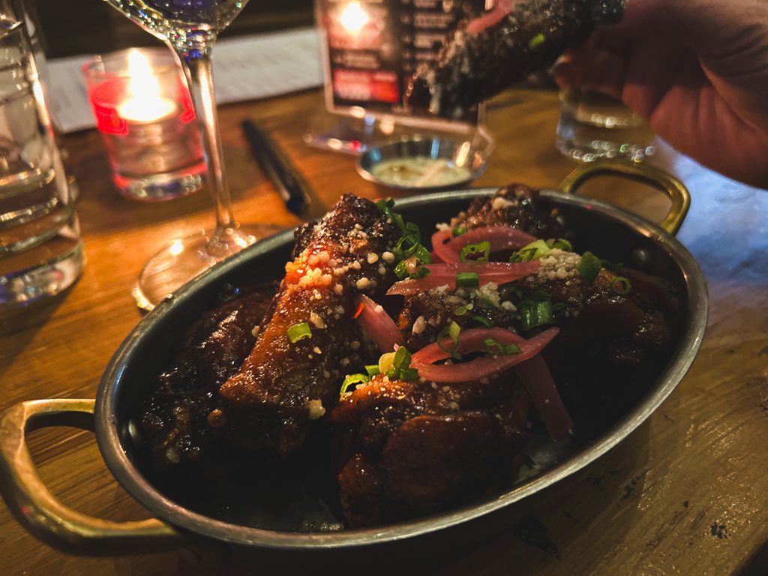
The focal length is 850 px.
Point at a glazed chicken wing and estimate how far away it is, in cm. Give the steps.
Location: (310, 328)
Opposite edges: (250, 446), (373, 204)
Apparent size = sqrt((373 - 250)**2 + (446 - 204)**2) = 271 px
Real size ~ 9.1 cm
Distance from the camera = focal length * real size / apparent size = 850 * 9.1 / 271 = 28.5 cm
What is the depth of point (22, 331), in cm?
34.8
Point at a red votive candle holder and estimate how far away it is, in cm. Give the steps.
Location: (146, 124)
Opposite edges: (120, 52), (173, 197)
Apparent size = sqrt((173 - 120)**2 + (197 - 52)**2) = 154 px
Real size ~ 7.9 cm
Distance from the camera = focal length * real size / apparent size = 850 * 7.9 / 154 = 43.6 cm
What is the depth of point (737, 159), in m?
0.407
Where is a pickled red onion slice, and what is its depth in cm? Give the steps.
Location: (484, 361)
Opposite edges: (420, 376), (558, 331)
Apparent size = sqrt((558 - 420)**2 + (376 - 331)**2) = 145 px
Real size ~ 4.7 cm
Distance from the camera = focal length * real size / apparent size = 850 * 4.7 / 145 = 27.6 cm
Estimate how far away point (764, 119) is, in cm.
38.3
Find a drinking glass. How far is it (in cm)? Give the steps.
Location: (601, 128)
Opposite edges: (560, 114), (652, 147)
Apparent size = sqrt((652 - 560)**2 + (147 - 114)**2) = 98 px
Real size ~ 5.6 cm
Distance from the camera = focal length * real size / apparent size = 850 * 5.6 / 98 = 48.6 cm
